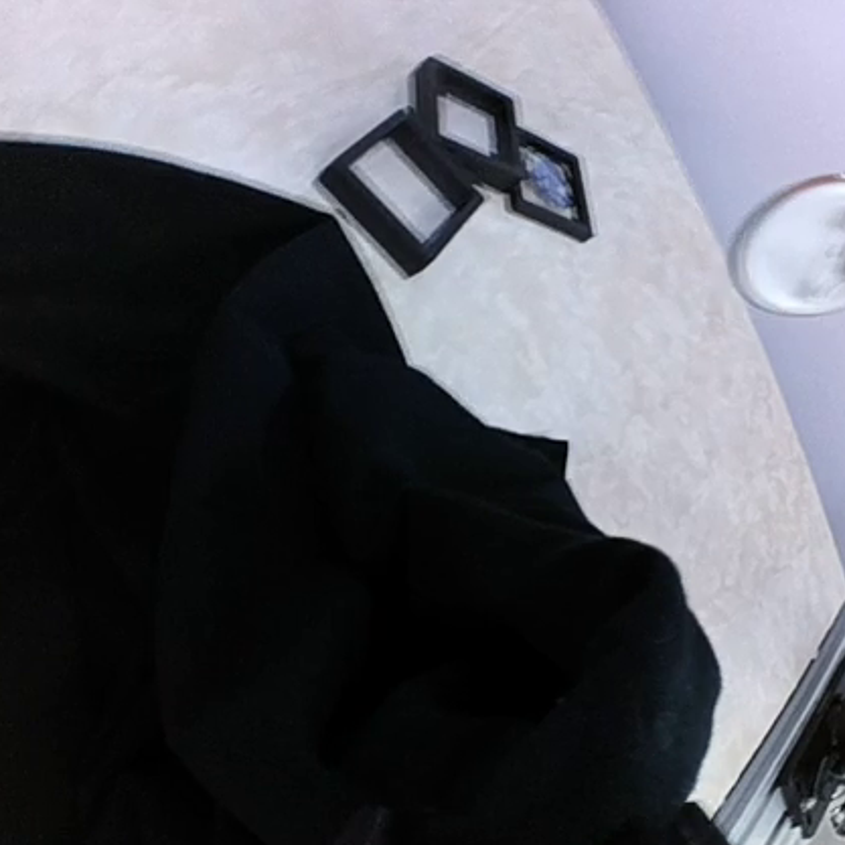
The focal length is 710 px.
Q: Pushing the thin round disc rightward: does that bring it nearer the image centre?
A: no
Q: Scanning the photo from its right edge to its left, does the centre come before or after the thin round disc?
A: after
